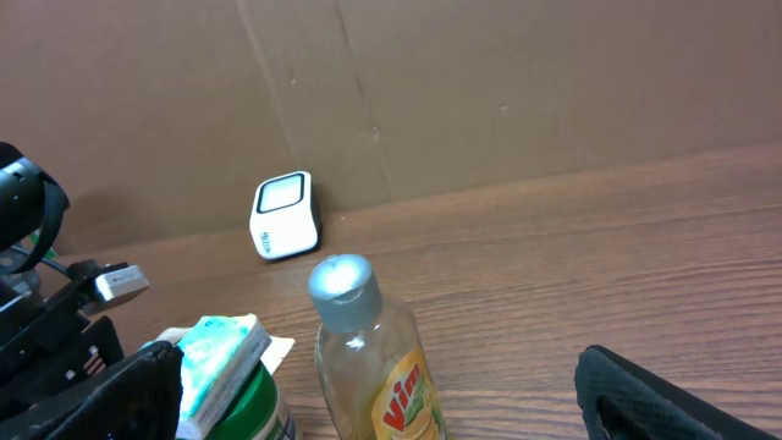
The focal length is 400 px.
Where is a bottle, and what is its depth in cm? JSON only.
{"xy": [370, 361], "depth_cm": 18.5}
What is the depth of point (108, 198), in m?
0.79
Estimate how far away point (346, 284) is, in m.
0.17
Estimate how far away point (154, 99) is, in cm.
65.7
